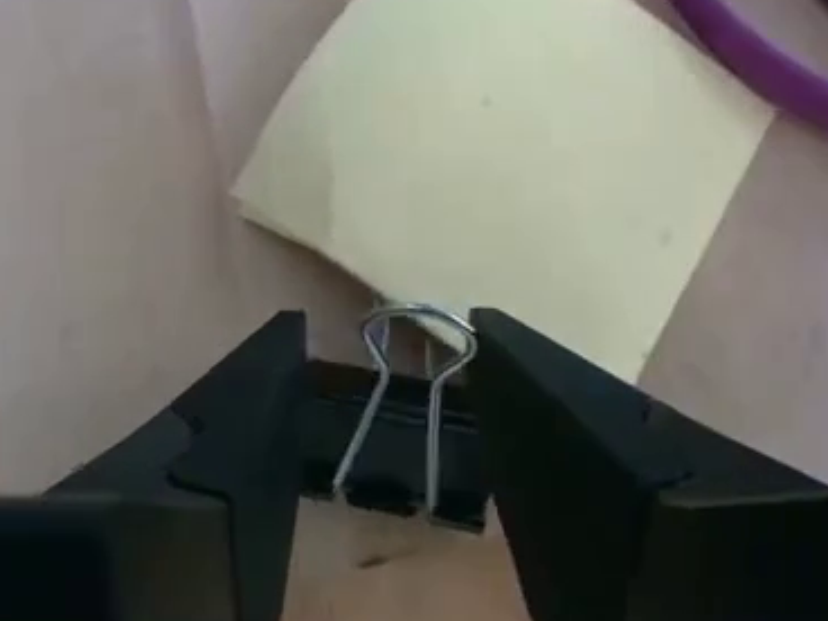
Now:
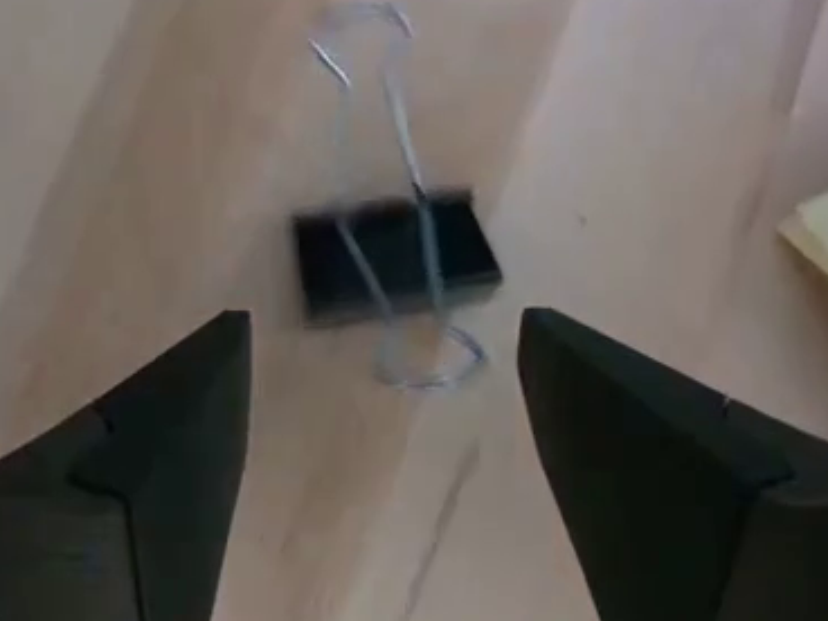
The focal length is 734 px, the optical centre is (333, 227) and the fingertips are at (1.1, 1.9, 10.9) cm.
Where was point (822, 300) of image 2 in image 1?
[302, 261]
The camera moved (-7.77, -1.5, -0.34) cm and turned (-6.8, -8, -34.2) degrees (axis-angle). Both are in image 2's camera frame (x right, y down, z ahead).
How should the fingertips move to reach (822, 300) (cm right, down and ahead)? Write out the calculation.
In image 1: (302, 261)
Lens distortion: small
With the camera's turn undone = (302, 261) rotated by (6.8, 8, 34.2) degrees = (410, 185)
Shift in x = 410 - 822 = -412 px
Pixels from centre = 410 - 333 = 77 px
Depth = (focal length * move right - pixels from centre * move ahead) / shift = (734 * (-7.77) - 77 * (-0.34)) / (-412) = (-5703.18 - (-26.18)) / (-412) = -5677 / (-412) = 13.8 cm
Right of the camera = (x - centre x) * depth / focal length = (822 - 333) * 13.8 / 734 = 9.2 cm
Down from the camera = (y - centre y) * depth / focal length = (300 - 227) * 13.8 / 734 = 1.4 cm
From the fingertips = (right, down, depth) - fingertips = (9.2, 1.4, 13.8) - (1.1, 1.9, 10.9) = (8.1, -0.5, 2.9) cm
Would the fingertips close on that exact spot? no
